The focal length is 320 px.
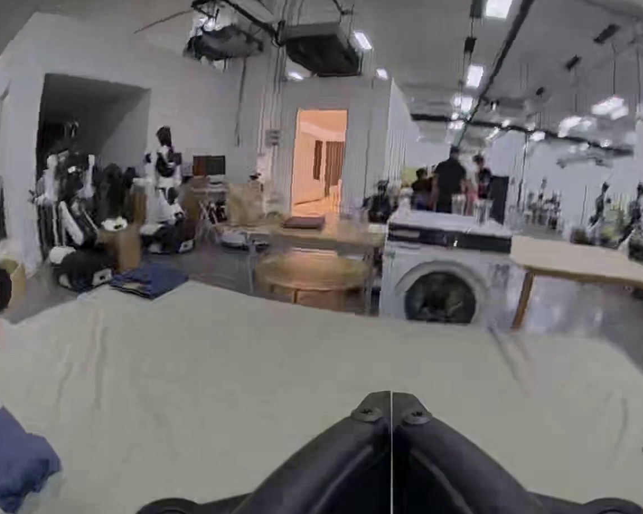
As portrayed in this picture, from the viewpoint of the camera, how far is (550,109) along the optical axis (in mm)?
6034

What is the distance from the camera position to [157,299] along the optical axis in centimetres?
110.0

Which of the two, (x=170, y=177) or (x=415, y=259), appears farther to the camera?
(x=170, y=177)

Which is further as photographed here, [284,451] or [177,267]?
[177,267]

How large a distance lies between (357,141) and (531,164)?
4216mm

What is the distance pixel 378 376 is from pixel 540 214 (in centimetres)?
757.7

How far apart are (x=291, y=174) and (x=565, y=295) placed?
18.296 ft

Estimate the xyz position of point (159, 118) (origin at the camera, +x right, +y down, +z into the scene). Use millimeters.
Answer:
(-2755, -2197, 4584)

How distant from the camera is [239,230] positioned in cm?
172.4

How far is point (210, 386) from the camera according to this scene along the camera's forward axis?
67.2 centimetres

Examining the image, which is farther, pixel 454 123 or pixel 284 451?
pixel 454 123

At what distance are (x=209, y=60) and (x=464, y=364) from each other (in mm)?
6990

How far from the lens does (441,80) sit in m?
6.941

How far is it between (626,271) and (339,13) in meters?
7.826

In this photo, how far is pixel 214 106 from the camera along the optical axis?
560.3 centimetres

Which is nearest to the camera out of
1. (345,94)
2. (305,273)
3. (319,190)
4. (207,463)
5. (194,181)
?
(207,463)

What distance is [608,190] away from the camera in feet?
14.062

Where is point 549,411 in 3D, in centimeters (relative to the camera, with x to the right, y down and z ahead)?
(49.1, 35.9, 52.9)

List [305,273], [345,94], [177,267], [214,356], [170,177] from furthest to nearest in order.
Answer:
[345,94] → [170,177] → [177,267] → [305,273] → [214,356]

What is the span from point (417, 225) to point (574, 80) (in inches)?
334.54

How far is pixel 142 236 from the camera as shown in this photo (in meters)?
3.650

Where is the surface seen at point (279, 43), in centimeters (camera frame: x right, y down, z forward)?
(-97.8, -396.0, 515.7)

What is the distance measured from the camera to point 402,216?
160.5cm
